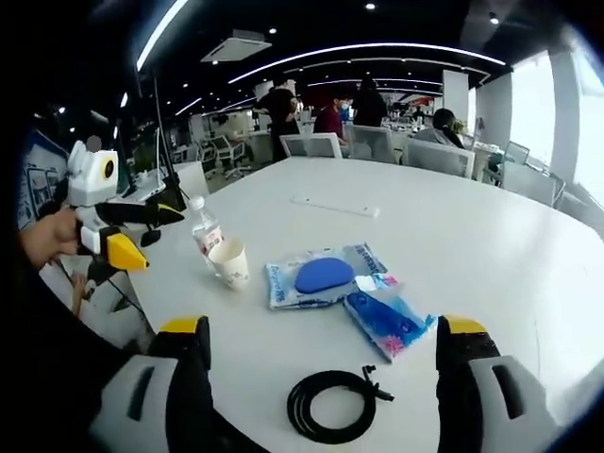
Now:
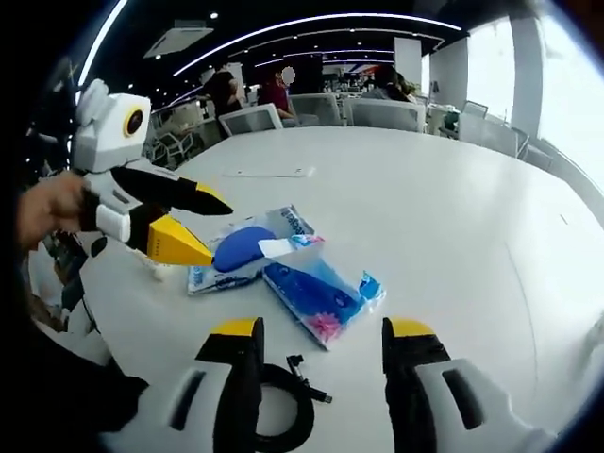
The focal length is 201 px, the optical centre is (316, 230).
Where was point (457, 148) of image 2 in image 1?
[502, 198]
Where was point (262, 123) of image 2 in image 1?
[322, 149]
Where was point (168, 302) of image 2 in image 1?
[244, 312]
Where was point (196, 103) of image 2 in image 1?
[247, 113]
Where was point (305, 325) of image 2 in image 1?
[377, 343]
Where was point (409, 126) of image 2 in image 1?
[458, 171]
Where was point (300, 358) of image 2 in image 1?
[373, 367]
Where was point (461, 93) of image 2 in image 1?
[504, 132]
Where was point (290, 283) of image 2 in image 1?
[367, 311]
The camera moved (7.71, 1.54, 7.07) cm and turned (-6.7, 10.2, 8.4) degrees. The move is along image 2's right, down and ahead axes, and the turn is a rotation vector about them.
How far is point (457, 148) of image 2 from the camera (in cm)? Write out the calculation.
Same point in image 1: (502, 198)
Lens distortion: too large to triangulate
Depth ≈ 72.3 cm
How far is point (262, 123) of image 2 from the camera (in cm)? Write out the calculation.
Same point in image 1: (322, 149)
Lens distortion: too large to triangulate
Depth ≈ 109.8 cm
